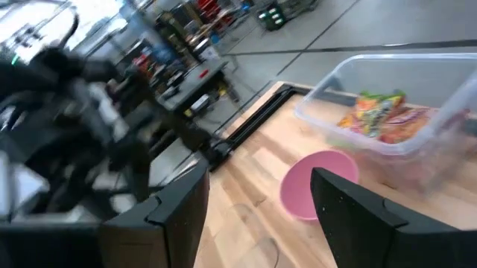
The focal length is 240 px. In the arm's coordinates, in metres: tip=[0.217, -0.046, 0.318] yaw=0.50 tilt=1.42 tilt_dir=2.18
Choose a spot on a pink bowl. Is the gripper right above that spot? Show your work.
Pink bowl: pixel (298, 187)
Spot straight below the gripper: below the picture
Error right in the picture ≈ -0.071 m
Error up in the picture ≈ 0.279 m
Picture right, in the arm's axes = (cos(yaw), sin(yaw)) = (cos(0.50), sin(0.50)) = (0.878, 0.479)
Picture up, in the arm's axes = (-sin(yaw), cos(yaw)) = (-0.479, 0.878)
Move = error right * picture right + error up * picture up = -0.071 * (0.878, 0.479) + 0.279 * (-0.479, 0.878) = (-0.196, 0.211) m
Target = tip + move = (0.217, -0.046) + (-0.196, 0.211) = (0.021, 0.165) m
Length of the move = sqrt((-0.196)^2 + 0.211^2) = 0.288 m
Lined up (within 0.02 m)? 0.288 >= 0.02, so no
